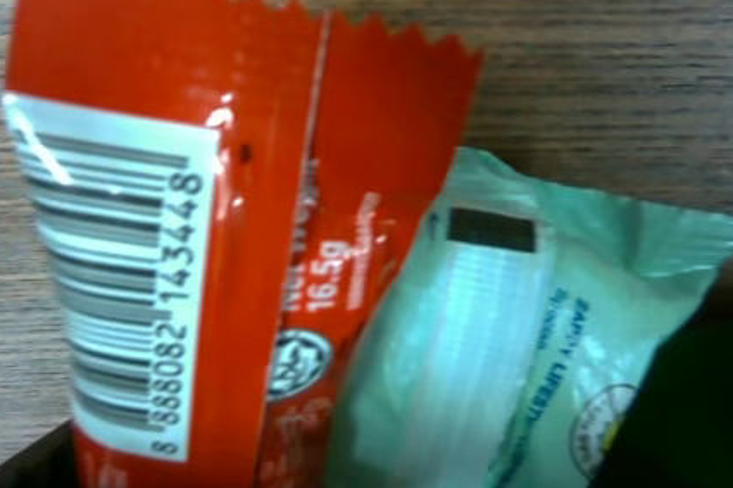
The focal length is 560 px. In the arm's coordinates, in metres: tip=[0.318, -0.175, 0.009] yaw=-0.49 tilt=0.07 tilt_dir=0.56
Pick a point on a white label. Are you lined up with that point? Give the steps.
White label: at (119, 168)
Going straight down, the gripper lands at: (329, 362)
Offset right in the picture ≈ -0.019 m
Offset up in the picture ≈ 0.055 m
Picture right, in the arm's axes = (cos(yaw), sin(yaw)) = (cos(-0.49), sin(-0.49)) = (0.882, -0.471)
Picture up, in the arm's axes = (-sin(yaw), cos(yaw)) = (0.471, 0.882)
Move = offset right * picture right + offset up * picture up = -0.019 * (0.882, -0.471) + 0.055 * (0.471, 0.882) = (0.009, 0.057) m
Goal = tip + move = (0.318, -0.175) + (0.009, 0.057) = (0.327, -0.118) m
Length of the move = sqrt(0.009^2 + 0.057^2) = 0.058 m
Lined up (within 0.02 m)? 0.058 >= 0.02, so no
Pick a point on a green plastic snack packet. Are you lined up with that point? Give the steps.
Green plastic snack packet: at (561, 275)
Going straight down, the gripper lands at: (329, 362)
Offset right in the picture ≈ 0.027 m
Offset up in the picture ≈ 0.037 m
Picture right, in the arm's axes = (cos(yaw), sin(yaw)) = (cos(-0.49), sin(-0.49)) = (0.882, -0.471)
Picture up, in the arm's axes = (-sin(yaw), cos(yaw)) = (0.471, 0.882)
Move = offset right * picture right + offset up * picture up = 0.027 * (0.882, -0.471) + 0.037 * (0.471, 0.882) = (0.041, 0.020) m
Goal = tip + move = (0.318, -0.175) + (0.041, 0.020) = (0.359, -0.155) m
Length of the move = sqrt(0.041^2 + 0.020^2) = 0.046 m
Lined up (within 0.02 m)? 0.046 >= 0.02, so no
